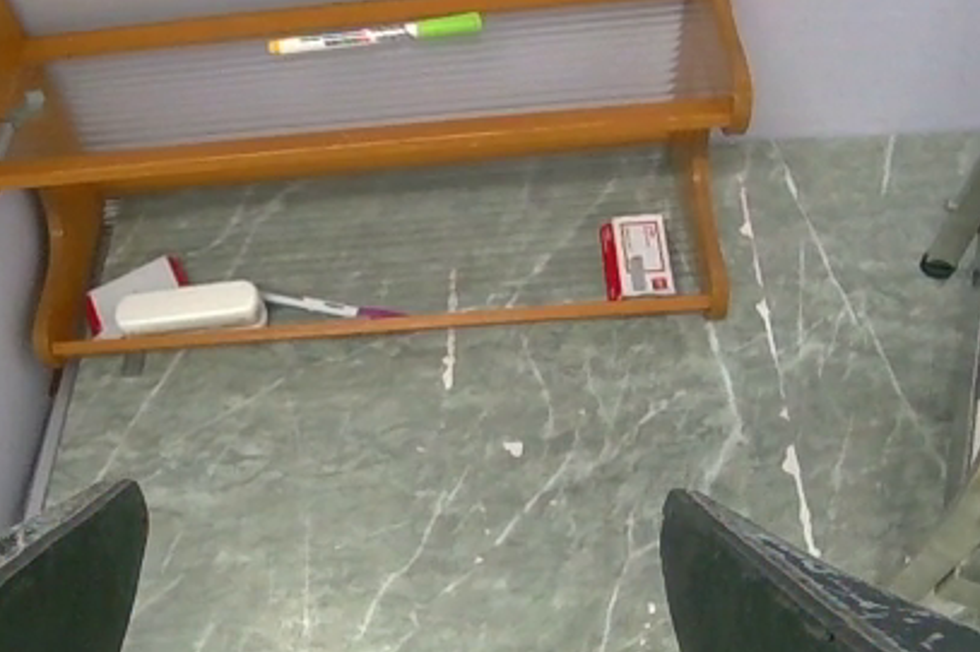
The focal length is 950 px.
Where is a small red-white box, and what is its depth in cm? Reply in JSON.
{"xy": [636, 256], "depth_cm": 67.2}
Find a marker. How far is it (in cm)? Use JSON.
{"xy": [439, 27], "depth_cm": 62.3}
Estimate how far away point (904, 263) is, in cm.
67.7
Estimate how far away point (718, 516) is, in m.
0.13
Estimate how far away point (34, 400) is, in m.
0.71
